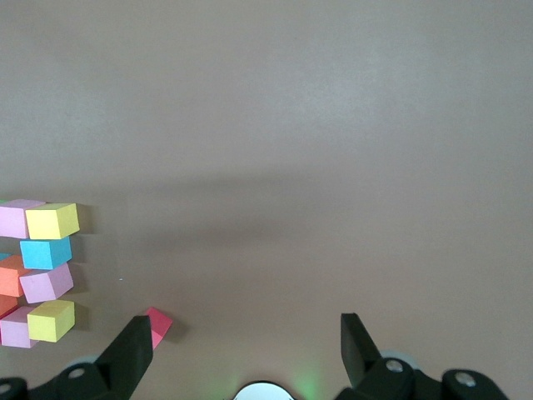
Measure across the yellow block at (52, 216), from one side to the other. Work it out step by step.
True size: about 7.0 cm
Opposite edges: (52, 203), (52, 238)
Size in the image = 238 - 203 = 35 px
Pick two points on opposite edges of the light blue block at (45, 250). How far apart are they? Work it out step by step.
True size: about 6.0 cm
Opposite edges: (45, 240), (47, 269)
Size in the image = sqrt((47 - 45)^2 + (269 - 240)^2) = 29 px
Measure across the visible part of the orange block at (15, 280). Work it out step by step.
True size: about 9.1 cm
Opposite edges: (15, 255), (15, 297)
Size in the image = 297 - 255 = 42 px
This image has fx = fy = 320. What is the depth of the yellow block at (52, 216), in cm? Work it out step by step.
Distance = focal length * true size / size in the image = 320 * 7.0 / 35 = 64.0 cm
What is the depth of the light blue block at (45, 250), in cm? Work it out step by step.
Distance = focal length * true size / size in the image = 320 * 6.0 / 29 = 66.2 cm
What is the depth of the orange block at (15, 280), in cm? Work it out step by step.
Distance = focal length * true size / size in the image = 320 * 9.1 / 42 = 69.3 cm
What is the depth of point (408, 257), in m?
0.646
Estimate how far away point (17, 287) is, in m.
0.656
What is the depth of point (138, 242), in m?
0.678
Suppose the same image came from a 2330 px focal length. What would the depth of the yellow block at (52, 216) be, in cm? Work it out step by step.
Distance = focal length * true size / size in the image = 2330 * 7.0 / 35 = 466.0 cm
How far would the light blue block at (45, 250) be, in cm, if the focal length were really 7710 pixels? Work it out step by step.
Distance = focal length * true size / size in the image = 7710 * 6.0 / 29 = 1595.2 cm
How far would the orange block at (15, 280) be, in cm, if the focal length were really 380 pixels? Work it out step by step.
Distance = focal length * true size / size in the image = 380 * 9.1 / 42 = 82.3 cm
